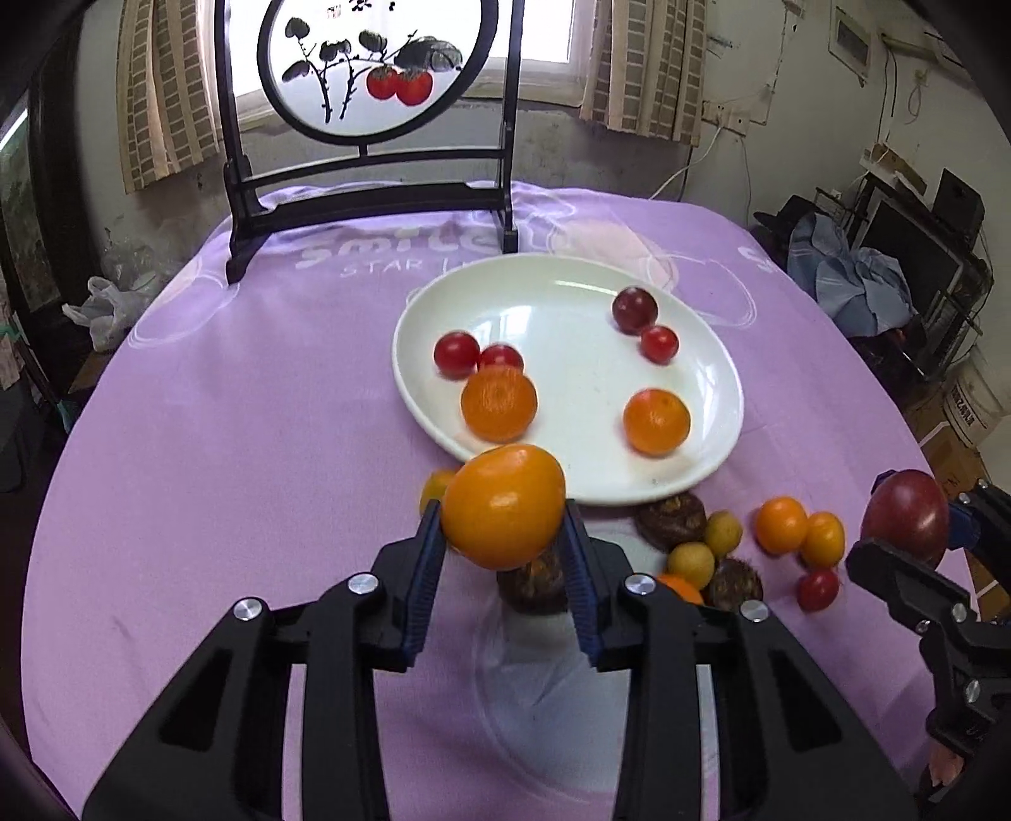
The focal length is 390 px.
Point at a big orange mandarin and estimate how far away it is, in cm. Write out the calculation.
Position in the image: (658, 420)
Opposite edges: (656, 388), (656, 456)
Size in the image = 456 - 388 = 68 px
Real size ≈ 4.1 cm
Depth = focal length × real size / size in the image = 390 × 4.1 / 68 = 23.5 cm
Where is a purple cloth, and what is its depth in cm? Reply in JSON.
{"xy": [247, 448], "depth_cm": 22.7}
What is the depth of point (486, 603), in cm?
18.2
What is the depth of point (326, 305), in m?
0.327
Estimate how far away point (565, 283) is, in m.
0.344
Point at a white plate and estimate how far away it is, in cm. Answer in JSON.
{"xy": [549, 306], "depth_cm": 33.2}
